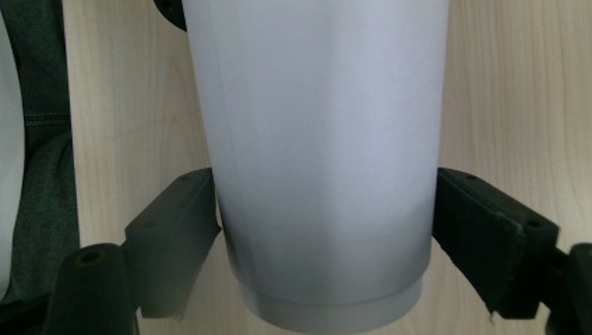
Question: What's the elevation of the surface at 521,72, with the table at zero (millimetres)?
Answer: 0 mm

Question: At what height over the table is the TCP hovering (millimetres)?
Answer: 108 mm

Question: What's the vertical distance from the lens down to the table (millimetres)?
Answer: 219 mm

